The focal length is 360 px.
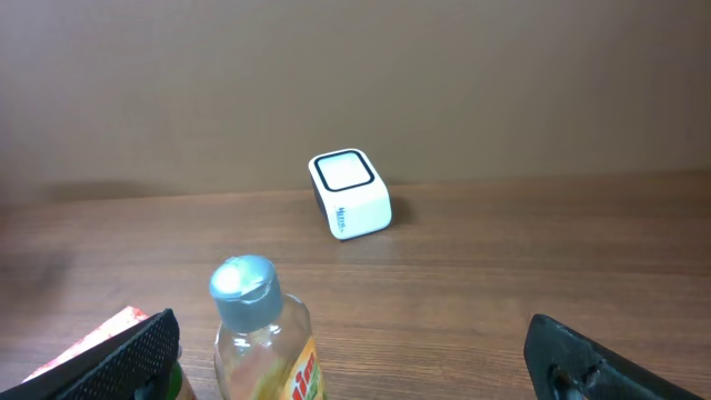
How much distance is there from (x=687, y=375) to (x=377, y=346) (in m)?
0.232

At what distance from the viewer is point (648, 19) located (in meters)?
0.462

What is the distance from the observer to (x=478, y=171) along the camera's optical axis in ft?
1.967

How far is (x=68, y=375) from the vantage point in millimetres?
62

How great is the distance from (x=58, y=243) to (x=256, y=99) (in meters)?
0.415

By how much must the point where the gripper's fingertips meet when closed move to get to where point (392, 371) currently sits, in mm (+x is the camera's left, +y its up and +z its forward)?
(-34, -109, 204)

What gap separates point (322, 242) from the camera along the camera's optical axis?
1.634ft

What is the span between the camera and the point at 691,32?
46.1 centimetres

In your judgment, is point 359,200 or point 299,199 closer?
point 359,200

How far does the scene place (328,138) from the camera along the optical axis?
0.619 metres

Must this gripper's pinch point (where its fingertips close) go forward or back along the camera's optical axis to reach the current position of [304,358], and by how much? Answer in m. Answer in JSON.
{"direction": "forward", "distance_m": 0.099}

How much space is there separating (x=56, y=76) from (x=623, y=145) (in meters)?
0.972

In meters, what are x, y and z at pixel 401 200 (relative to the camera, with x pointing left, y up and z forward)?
(-0.080, -0.002, 0.578)

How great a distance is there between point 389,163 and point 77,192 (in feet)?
2.265

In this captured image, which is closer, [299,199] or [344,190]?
[344,190]

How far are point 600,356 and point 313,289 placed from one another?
359 millimetres

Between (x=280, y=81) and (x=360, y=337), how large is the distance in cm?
42.5

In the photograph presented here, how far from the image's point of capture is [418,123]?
58.0 cm

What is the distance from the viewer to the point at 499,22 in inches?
19.43

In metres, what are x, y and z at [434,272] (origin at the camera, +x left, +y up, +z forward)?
(-0.094, -0.083, 0.407)

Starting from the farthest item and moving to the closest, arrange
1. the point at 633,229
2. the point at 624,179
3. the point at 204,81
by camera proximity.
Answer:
the point at 204,81 > the point at 624,179 > the point at 633,229

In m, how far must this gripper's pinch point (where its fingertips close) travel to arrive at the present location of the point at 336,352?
0.252

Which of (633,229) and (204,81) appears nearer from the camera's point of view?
(633,229)

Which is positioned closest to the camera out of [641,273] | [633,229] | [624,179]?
[641,273]

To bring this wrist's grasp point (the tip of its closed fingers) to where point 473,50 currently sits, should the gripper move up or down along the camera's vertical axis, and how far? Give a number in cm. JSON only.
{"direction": "up", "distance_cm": 24.8}

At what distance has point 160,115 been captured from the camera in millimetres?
656

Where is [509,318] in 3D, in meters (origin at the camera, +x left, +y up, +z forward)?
(-0.146, -0.111, 0.333)
